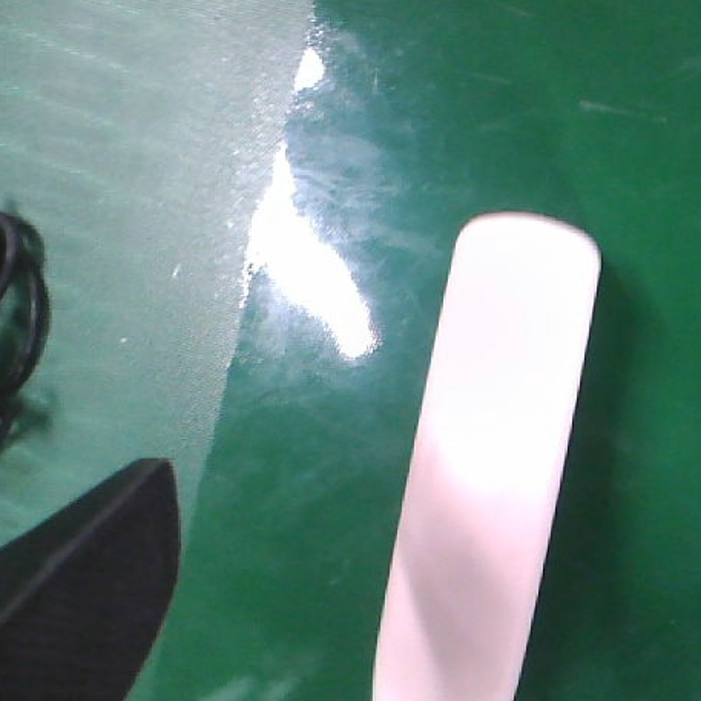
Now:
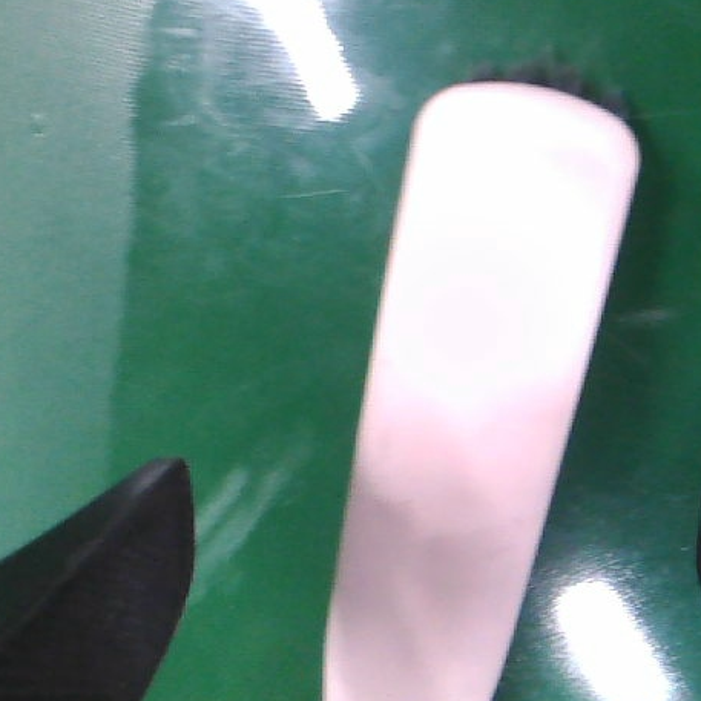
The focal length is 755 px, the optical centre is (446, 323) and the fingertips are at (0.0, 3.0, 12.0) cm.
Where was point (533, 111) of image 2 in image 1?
[530, 230]
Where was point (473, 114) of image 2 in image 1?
[493, 232]
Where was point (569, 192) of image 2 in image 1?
[555, 280]
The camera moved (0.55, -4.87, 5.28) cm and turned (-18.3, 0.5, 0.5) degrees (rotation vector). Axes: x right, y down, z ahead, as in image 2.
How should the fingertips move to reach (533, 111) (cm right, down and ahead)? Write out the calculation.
Same point in image 1: (530, 230)
Lens distortion: small
Without the rotation = (530, 230) rotated by (18.3, -0.5, -0.5) degrees = (529, -35)
Disparity in y = -35 - 111 = -146 px
Pixels from centre = -35 - 323 = -358 px
Depth = (focal length · move down - pixels from centre · move ahead) / disparity = (755 · (-4.87) - (-358) · 5.28) / (-146) = (-3676.85 - (-1890.24)) / (-146) = -1786.61 / (-146) = 12.2 cm
Right of the camera = (x - centre x) · depth / focal length = (533 - 446) · 12.2 / 755 = 1.4 cm
Down from the camera = (y - centre y) · depth / focal length = (111 - 323) · 12.2 / 755 = -3.4 cm
From the fingertips = (right, down, depth) - fingertips = (1.4, -3.4, 12.2) - (0.0, 3.0, 12.0) = (1.4, -6.4, 0.2) cm
Is that point where the fingertips would close? no
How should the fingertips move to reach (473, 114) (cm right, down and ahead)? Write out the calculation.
Same point in image 1: (493, 232)
Lens distortion: small
Without the rotation = (493, 232) rotated by (18.3, -0.5, -0.5) degrees = (489, -32)
Disparity in y = -32 - 114 = -146 px
Pixels from centre = -32 - 323 = -355 px
Depth = (focal length · move down - pixels from centre · move ahead) / disparity = (755 · (-4.87) - (-355) · 5.28) / (-146) = (-3676.85 - (-1874.4)) / (-146) = -1802.45 / (-146) = 12.3 cm
Right of the camera = (x - centre x) · depth / focal length = (473 - 446) · 12.3 / 755 = 0.4 cm
Down from the camera = (y - centre y) · depth / focal length = (114 - 323) · 12.3 / 755 = -3.4 cm
From the fingertips = (right, down, depth) - fingertips = (0.4, -3.4, 12.3) - (0.0, 3.0, 12.0) = (0.4, -6.4, 0.3) cm
Is that point where the fingertips would close? no
